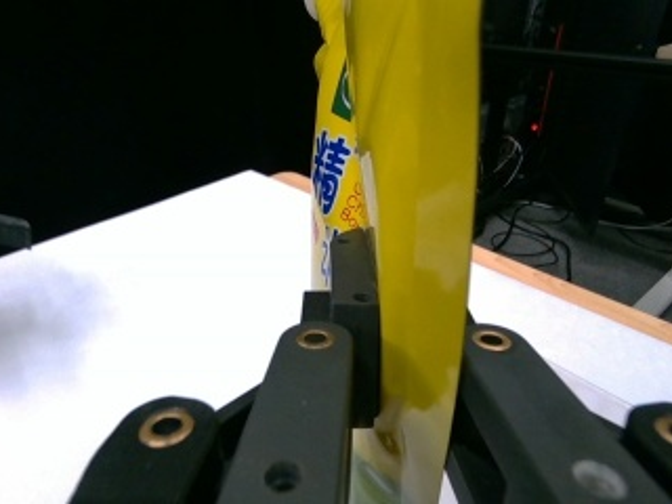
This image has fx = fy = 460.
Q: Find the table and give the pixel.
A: (133, 316)
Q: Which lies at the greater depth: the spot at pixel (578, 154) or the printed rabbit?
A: The camera can't see the printed rabbit from here.
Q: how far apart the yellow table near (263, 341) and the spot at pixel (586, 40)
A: I can't answer that: there isn't a yellow table in the photo.
